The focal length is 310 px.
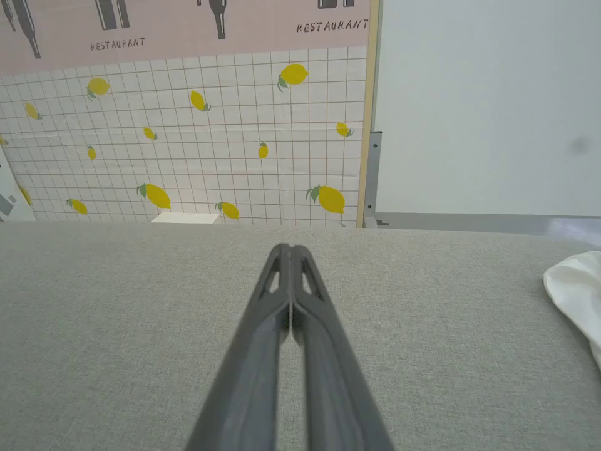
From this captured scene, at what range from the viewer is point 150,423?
19.8 cm

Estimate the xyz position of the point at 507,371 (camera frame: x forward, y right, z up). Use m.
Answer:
(0.230, 0.150, -0.106)

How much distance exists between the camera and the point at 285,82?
82.5cm

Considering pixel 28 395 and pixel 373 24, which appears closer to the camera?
pixel 28 395

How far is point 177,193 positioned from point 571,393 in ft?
3.398

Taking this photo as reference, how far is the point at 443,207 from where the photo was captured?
44.35 inches

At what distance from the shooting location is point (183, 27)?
2.591ft

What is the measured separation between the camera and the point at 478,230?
1.146 meters

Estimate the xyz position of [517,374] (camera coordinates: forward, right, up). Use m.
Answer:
(0.227, 0.156, -0.107)

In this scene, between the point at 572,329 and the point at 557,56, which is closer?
the point at 572,329

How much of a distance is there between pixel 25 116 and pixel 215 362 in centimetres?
121.6

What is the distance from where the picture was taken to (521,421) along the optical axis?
19.7cm

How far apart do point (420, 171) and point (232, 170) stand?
2.072 ft

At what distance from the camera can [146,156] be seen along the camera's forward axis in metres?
0.974

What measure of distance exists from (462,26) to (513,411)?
39.40 inches

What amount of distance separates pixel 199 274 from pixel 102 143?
0.886m

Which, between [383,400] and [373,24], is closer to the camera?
[383,400]

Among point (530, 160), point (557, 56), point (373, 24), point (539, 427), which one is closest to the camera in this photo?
point (539, 427)

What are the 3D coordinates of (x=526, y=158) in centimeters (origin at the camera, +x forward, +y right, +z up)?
(101.5, 72.0, 21.5)

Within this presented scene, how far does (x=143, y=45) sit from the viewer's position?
0.817 meters

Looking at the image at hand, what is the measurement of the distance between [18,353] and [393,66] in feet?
3.443

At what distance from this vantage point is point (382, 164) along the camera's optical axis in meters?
1.079

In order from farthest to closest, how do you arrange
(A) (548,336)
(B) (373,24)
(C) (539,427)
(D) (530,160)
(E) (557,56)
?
(D) (530,160), (E) (557,56), (B) (373,24), (A) (548,336), (C) (539,427)
